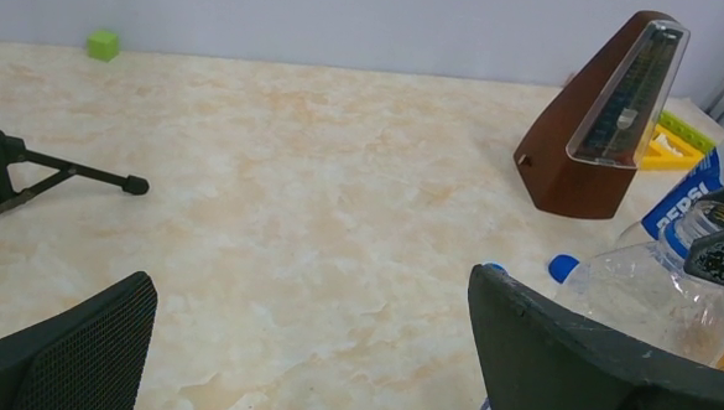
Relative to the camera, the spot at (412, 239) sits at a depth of 51 cm.
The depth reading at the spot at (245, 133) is 57 cm.
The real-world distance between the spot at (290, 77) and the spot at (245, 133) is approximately 14 cm.
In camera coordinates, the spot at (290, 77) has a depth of 67 cm.
